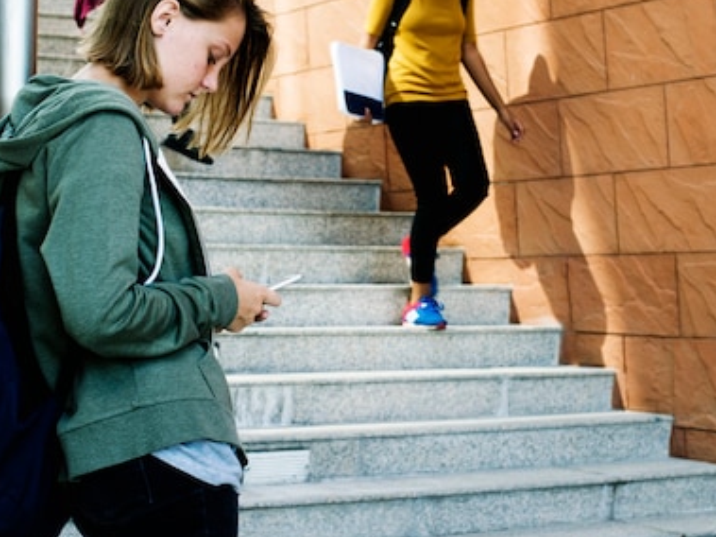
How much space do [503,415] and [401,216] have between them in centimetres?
140

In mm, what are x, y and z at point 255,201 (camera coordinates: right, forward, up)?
(-441, 5990, 290)

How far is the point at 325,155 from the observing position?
6.61m

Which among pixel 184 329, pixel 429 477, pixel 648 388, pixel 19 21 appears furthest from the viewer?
pixel 648 388

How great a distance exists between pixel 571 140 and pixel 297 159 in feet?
5.01

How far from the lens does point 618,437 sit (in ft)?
16.1

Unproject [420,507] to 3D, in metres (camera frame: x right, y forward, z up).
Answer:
(0.18, 4.07, -0.70)

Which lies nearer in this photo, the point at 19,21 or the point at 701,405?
the point at 19,21

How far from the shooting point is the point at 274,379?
4.44 meters

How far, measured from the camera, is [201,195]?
582cm

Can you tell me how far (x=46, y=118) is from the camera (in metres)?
1.66

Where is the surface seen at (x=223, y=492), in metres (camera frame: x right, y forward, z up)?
(-0.16, 1.68, -0.27)

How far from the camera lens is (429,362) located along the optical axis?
16.9 ft

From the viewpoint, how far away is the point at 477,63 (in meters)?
5.57

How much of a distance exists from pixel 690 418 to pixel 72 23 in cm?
391

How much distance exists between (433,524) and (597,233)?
170 centimetres

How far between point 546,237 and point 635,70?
2.55 ft

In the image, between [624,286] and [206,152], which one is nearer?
[206,152]

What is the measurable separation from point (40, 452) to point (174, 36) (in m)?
0.55

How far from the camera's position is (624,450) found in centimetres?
493

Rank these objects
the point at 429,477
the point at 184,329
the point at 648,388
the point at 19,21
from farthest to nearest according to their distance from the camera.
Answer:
the point at 648,388
the point at 429,477
the point at 19,21
the point at 184,329

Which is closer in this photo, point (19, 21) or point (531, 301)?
point (19, 21)

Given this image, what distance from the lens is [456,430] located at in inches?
177
